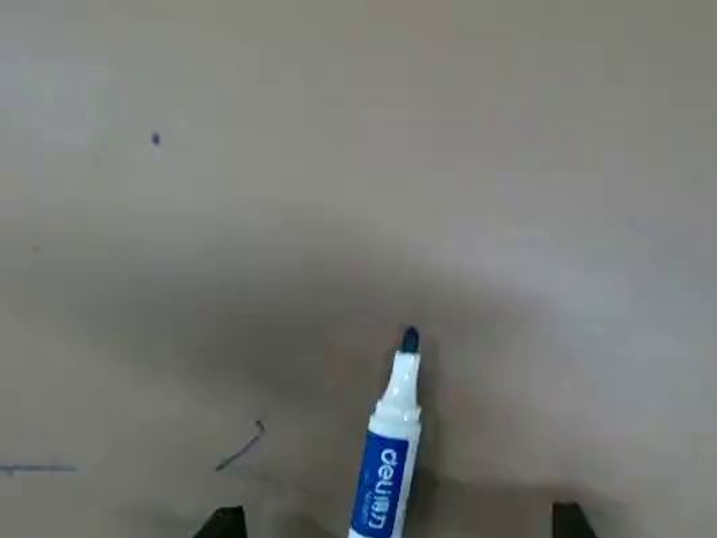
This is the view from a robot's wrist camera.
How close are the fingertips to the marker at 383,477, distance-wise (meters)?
0.020 meters
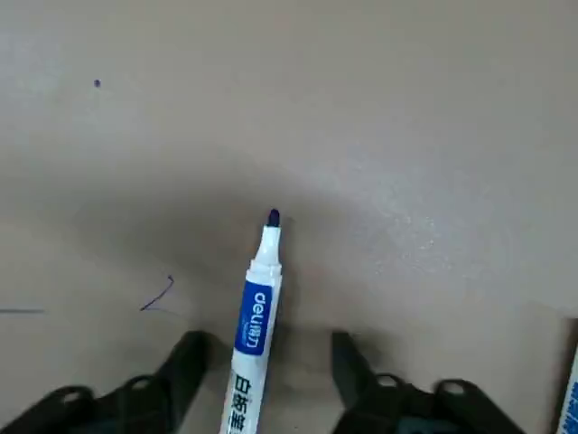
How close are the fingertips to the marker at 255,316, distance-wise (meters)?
0.023 meters
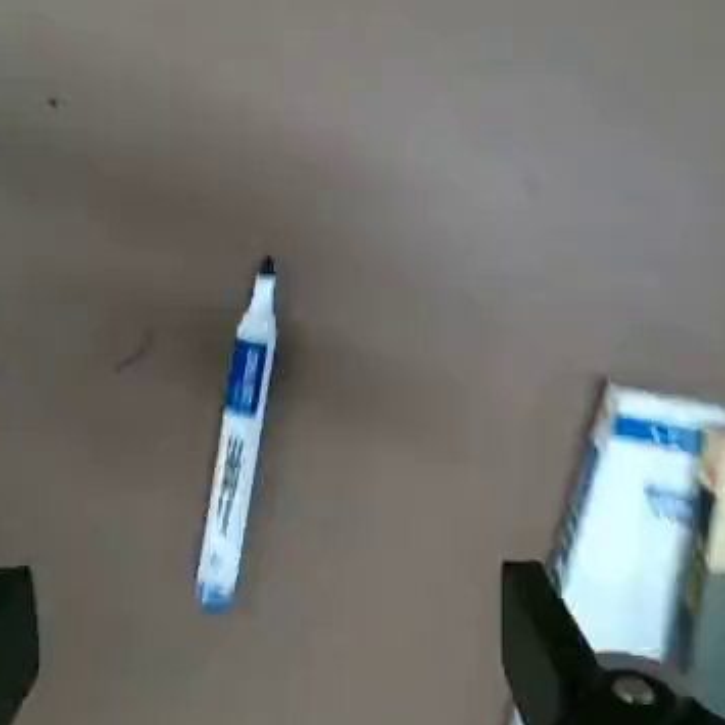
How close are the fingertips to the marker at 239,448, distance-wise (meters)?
0.141 meters
